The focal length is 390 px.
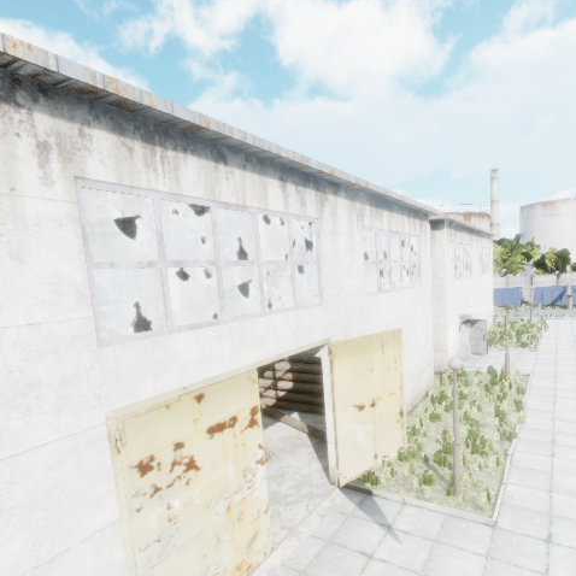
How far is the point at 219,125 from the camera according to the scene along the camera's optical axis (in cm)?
640

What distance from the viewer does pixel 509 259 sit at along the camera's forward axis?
179 ft

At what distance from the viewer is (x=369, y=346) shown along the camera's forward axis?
1021 centimetres

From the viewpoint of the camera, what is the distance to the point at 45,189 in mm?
4713

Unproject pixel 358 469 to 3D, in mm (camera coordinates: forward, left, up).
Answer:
(9917, -1936, -4955)

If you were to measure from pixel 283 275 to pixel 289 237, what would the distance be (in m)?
13.1

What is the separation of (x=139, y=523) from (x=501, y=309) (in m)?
46.4

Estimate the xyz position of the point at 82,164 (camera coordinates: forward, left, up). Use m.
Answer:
(5.07, 2.46, 1.46)

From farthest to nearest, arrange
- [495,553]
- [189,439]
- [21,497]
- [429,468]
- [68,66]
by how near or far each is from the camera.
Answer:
[429,468] → [495,553] → [189,439] → [68,66] → [21,497]

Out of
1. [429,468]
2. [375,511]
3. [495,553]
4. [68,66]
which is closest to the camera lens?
[68,66]

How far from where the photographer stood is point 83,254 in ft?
16.4

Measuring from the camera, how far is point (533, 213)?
7643cm

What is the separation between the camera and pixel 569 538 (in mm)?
6946

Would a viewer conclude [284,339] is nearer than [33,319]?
No

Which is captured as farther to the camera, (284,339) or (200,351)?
(284,339)

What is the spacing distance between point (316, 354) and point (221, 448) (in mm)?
14527

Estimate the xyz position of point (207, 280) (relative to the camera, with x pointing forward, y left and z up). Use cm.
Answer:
(2530, 500, 35)

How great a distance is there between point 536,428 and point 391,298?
6.64 meters

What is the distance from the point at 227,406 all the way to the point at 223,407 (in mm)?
87

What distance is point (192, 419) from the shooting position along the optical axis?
6.04 meters

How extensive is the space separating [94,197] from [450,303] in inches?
654

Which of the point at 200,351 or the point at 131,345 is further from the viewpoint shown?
the point at 200,351

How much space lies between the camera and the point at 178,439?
5.82 m
